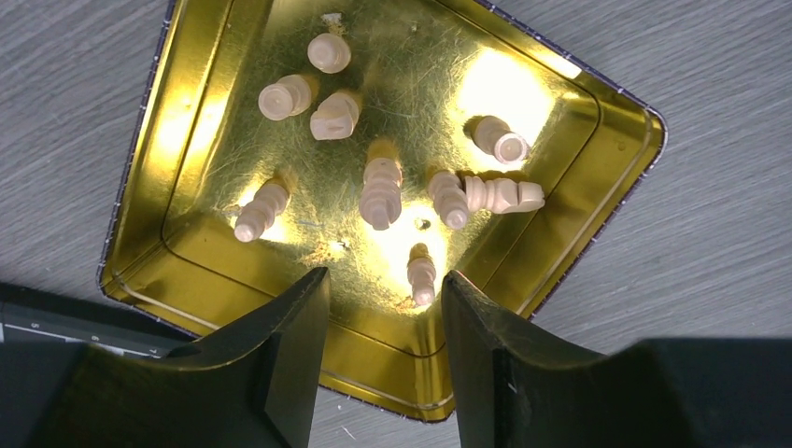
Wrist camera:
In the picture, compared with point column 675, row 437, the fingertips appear higher.
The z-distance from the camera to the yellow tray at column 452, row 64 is 17.8 cm.
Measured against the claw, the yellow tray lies right.
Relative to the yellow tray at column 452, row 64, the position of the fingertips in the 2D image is lower.
